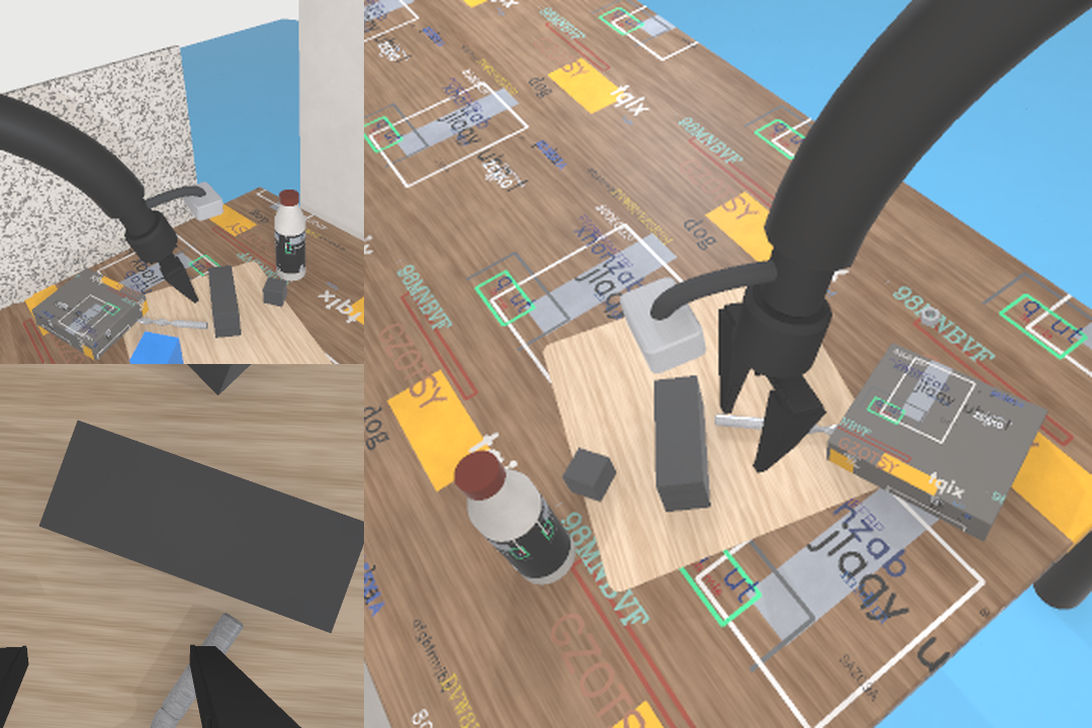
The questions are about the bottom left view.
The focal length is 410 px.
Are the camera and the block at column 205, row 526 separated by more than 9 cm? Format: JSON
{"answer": true}

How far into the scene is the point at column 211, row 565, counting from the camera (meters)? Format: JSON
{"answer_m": 0.136}

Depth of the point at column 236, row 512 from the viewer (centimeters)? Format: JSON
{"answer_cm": 13.7}

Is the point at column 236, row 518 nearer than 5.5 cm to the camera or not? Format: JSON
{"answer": false}

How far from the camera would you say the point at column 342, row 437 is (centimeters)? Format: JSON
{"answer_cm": 18.9}

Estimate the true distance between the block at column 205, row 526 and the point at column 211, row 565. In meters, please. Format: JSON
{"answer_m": 0.013}

